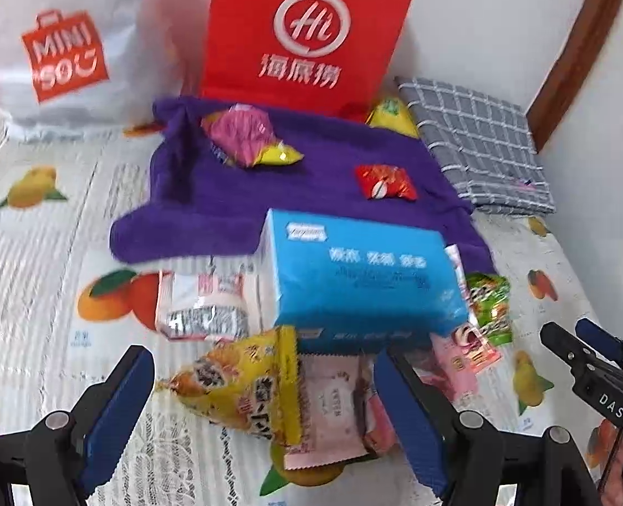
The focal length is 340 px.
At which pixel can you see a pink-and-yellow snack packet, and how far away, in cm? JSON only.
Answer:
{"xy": [249, 142], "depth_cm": 31.7}

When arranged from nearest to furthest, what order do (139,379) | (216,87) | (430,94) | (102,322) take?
(139,379)
(102,322)
(216,87)
(430,94)

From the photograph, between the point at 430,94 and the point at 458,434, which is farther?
the point at 430,94

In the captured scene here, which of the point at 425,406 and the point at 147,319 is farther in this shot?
the point at 147,319

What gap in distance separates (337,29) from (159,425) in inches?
16.16

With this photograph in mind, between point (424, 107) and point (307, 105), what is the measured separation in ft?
0.63

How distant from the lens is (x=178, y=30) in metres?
0.37

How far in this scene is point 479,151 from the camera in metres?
0.49

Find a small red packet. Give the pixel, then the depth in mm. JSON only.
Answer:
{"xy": [384, 181], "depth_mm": 375}

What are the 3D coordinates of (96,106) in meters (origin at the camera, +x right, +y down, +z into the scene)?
(-0.227, -0.163, 0.290)

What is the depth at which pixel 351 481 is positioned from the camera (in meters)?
0.18

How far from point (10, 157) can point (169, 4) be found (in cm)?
28.2

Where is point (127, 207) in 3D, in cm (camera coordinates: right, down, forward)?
(-16.3, -4.2, 27.1)

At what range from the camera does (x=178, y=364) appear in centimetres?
20.4

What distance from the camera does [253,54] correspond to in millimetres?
336

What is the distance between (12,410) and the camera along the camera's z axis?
13.8 centimetres

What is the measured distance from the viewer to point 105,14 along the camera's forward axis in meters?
0.21

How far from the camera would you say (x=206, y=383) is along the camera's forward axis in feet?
0.48

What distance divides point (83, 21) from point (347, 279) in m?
0.33
